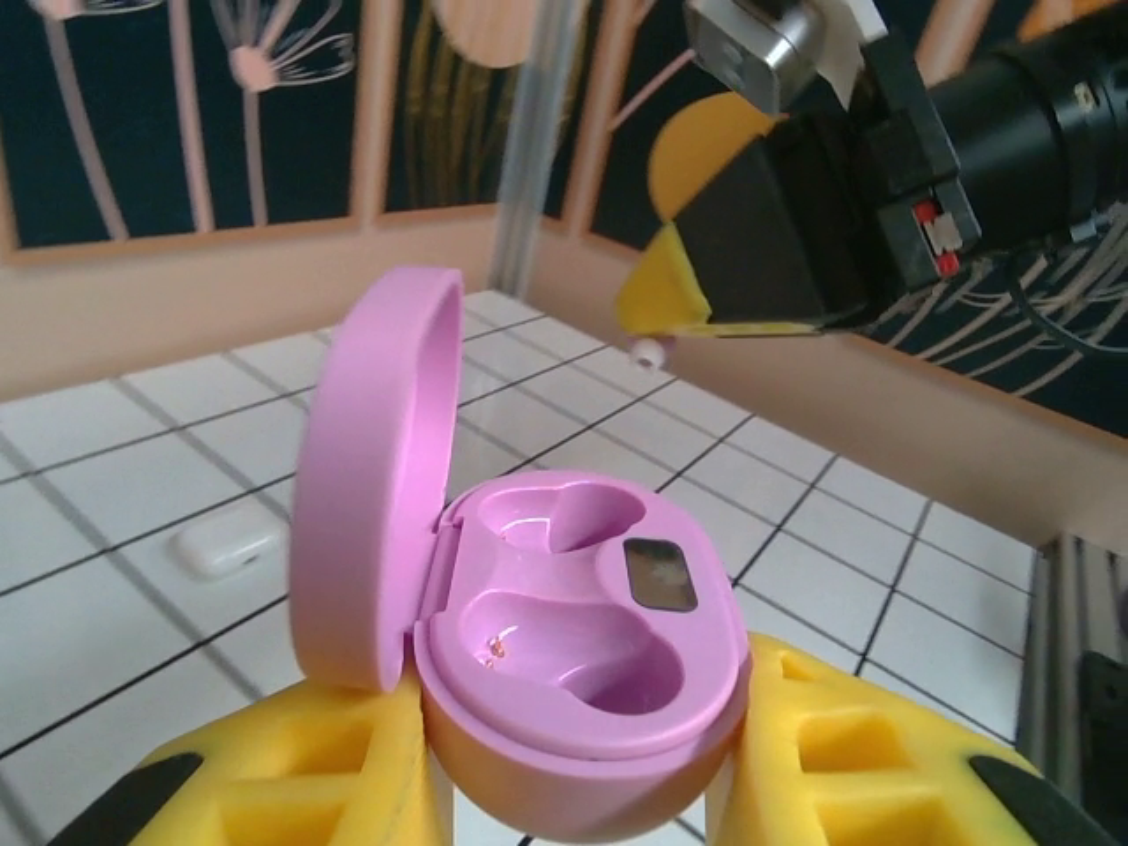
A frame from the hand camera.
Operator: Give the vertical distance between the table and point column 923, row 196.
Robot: 12.3 in
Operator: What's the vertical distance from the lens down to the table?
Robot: 12.9 in
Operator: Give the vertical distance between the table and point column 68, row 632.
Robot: 0.0 in
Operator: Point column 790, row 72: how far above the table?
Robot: 13.1 in
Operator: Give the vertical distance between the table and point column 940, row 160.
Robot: 12.6 in
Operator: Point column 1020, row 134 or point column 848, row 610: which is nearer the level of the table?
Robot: Point column 848, row 610
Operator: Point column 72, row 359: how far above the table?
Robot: 0.7 in
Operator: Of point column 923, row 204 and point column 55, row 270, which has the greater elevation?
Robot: Point column 923, row 204
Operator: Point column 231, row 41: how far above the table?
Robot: 10.4 in
